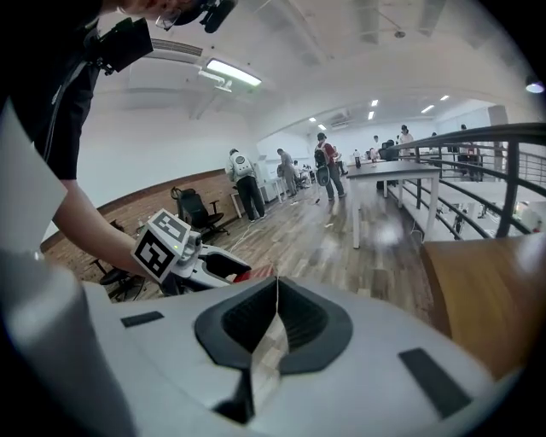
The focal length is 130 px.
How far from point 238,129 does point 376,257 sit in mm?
4352

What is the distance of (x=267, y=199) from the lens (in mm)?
4434

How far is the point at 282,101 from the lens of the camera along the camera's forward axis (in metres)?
2.84

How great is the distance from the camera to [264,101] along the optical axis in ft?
9.97

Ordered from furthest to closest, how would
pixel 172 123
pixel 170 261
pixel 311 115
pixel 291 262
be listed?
pixel 311 115 > pixel 172 123 > pixel 291 262 > pixel 170 261

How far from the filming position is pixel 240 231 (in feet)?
8.66

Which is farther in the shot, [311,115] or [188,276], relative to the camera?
[311,115]

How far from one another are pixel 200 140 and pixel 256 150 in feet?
6.17

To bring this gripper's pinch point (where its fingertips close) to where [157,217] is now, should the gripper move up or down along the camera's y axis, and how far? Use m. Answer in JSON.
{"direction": "up", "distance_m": 0.050}

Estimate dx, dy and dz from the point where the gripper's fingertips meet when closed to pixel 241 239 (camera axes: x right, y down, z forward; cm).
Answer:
(-64.8, 39.0, 215.3)

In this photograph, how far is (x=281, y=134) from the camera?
15.591 feet

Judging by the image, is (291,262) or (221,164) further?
(221,164)

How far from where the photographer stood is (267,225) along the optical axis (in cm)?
256.3

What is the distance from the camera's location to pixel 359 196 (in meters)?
2.67

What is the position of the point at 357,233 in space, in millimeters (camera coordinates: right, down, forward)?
(811, 185, 1161)

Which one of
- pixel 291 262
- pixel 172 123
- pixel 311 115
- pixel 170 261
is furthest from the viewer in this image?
pixel 311 115

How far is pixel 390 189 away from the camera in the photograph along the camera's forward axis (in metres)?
2.34

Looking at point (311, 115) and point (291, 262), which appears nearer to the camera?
point (291, 262)

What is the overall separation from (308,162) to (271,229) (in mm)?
4372

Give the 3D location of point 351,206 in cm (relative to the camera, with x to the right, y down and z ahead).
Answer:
(144.7, -15.6, 228.1)

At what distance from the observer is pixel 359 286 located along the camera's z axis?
32.15 inches

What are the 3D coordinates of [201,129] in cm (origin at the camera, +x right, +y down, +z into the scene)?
(-184.8, -210.5, 254.0)

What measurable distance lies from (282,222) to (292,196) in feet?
7.07

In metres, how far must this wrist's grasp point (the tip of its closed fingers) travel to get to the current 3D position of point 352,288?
1.05

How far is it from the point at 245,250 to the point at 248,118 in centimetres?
410.6

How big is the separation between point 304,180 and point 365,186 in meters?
2.57

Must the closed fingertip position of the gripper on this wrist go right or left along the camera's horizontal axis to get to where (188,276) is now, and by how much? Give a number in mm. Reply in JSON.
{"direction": "left", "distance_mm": 116}
